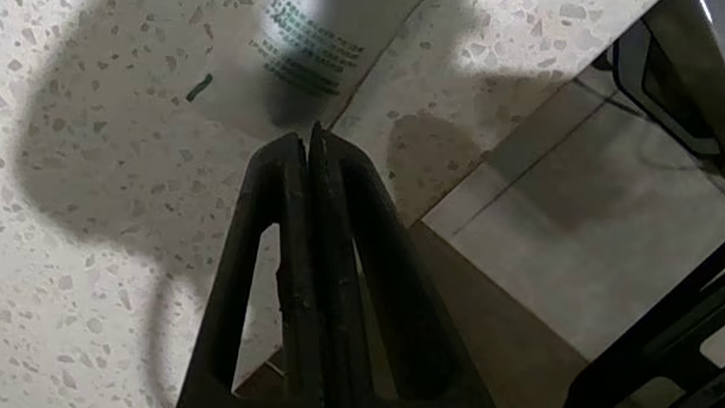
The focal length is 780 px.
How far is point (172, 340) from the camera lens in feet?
0.821

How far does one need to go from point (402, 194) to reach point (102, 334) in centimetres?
11.0

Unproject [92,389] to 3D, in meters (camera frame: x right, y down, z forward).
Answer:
(-0.094, 0.065, 0.259)

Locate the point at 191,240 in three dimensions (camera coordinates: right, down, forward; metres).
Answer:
(-0.053, 0.011, 0.233)

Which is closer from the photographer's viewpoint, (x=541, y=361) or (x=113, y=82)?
(x=113, y=82)

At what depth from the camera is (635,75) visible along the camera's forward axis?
2.972 feet

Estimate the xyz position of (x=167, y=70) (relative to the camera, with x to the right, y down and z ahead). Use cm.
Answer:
(-5.4, -3.7, 21.0)

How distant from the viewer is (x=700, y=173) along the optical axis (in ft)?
3.799

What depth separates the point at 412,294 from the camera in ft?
0.329

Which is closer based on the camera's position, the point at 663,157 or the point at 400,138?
the point at 400,138

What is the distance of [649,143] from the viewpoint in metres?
1.144

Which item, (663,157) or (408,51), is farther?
(663,157)

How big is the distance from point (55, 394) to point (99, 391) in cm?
1.7

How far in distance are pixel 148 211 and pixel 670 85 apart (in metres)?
0.785

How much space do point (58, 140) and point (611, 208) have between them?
1067mm

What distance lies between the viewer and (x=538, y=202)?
119.2 cm

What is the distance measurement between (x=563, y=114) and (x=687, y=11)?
1.037ft

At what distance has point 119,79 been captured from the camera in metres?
0.211

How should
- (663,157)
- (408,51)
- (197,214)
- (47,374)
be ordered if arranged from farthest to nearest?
(663,157), (47,374), (197,214), (408,51)

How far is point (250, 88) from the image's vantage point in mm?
193

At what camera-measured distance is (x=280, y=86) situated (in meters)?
0.192

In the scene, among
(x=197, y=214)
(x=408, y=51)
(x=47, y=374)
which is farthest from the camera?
(x=47, y=374)

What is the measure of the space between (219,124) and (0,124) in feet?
0.217
